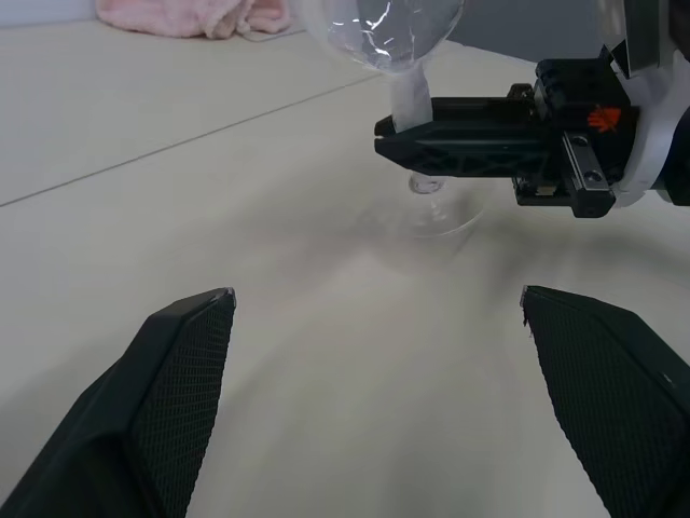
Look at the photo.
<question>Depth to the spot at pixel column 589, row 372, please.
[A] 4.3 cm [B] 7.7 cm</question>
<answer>[B]</answer>
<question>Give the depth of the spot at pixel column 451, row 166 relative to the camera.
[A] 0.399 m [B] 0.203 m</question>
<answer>[B]</answer>
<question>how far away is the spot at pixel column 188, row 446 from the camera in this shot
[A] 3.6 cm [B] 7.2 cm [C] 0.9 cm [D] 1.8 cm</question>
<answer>[B]</answer>
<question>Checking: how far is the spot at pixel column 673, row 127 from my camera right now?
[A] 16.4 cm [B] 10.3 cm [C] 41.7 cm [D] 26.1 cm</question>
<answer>[A]</answer>
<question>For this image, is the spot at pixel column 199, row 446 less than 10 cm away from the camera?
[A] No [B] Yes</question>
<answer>[B]</answer>
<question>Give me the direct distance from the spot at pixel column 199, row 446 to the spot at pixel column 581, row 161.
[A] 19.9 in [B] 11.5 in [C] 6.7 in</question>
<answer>[C]</answer>
